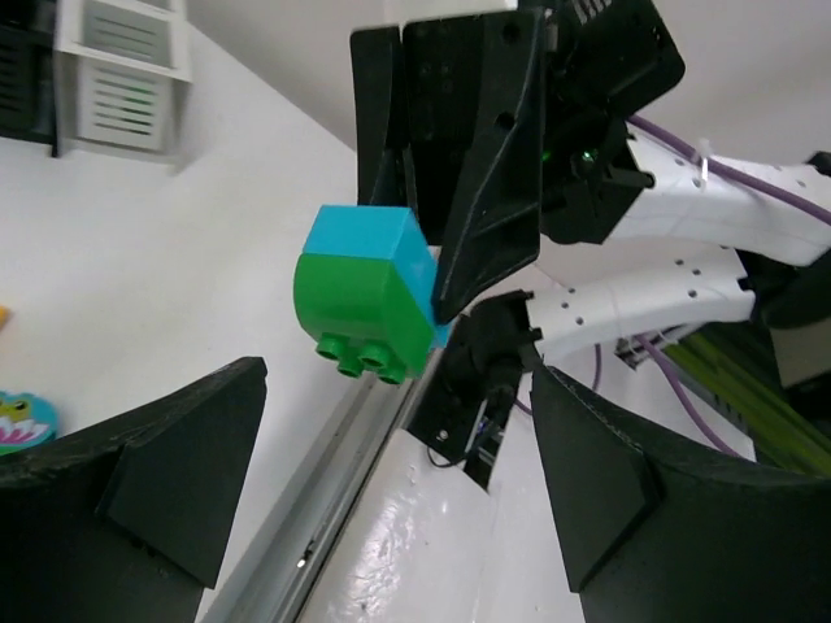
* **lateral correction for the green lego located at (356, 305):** Left: 1.2 centimetres
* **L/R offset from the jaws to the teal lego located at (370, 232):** Left: 0.8 centimetres
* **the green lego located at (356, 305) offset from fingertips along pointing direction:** 1.6 centimetres
